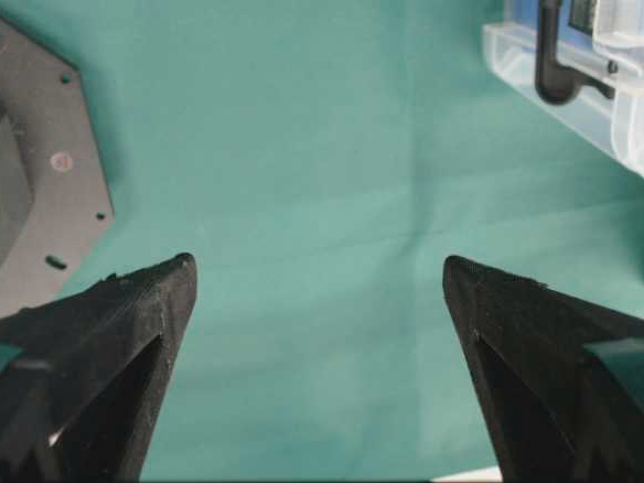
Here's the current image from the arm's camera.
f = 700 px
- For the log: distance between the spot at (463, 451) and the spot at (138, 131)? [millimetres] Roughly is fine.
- 361 millimetres.
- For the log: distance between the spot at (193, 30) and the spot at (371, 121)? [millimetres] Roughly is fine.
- 117 millimetres.
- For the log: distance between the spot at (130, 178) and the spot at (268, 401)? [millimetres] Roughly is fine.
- 195 millimetres.
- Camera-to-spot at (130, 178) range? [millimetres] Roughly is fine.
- 409 millimetres.
